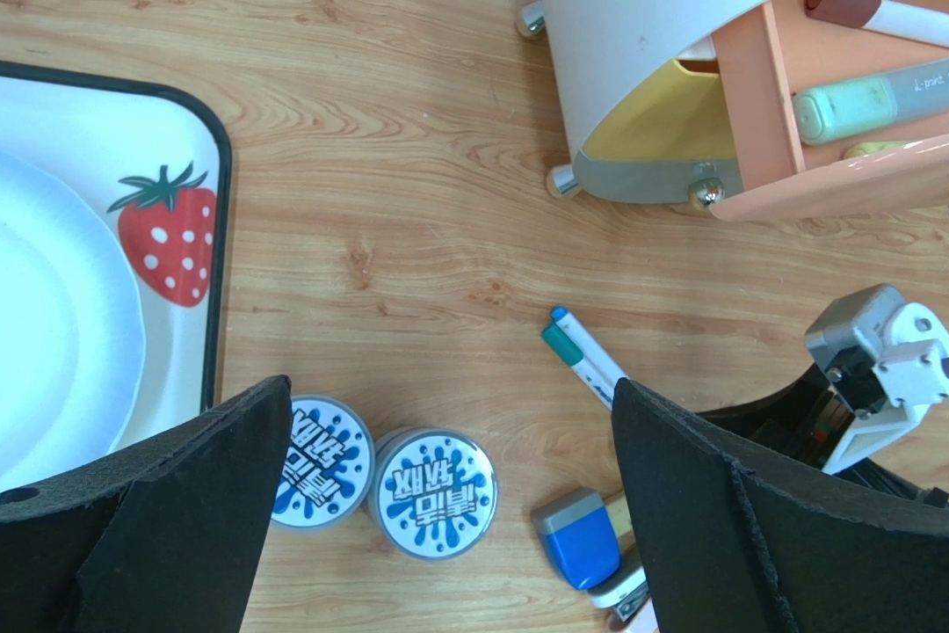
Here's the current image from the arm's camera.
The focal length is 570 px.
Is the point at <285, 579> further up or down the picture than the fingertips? down
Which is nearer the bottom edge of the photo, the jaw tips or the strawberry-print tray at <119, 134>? the jaw tips
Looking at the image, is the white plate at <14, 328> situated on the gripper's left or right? left
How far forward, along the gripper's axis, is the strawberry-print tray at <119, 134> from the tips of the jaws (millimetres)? approx. 212 millimetres
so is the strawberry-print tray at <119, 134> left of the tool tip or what yes
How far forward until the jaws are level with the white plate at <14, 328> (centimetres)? approx. 10.2 centimetres
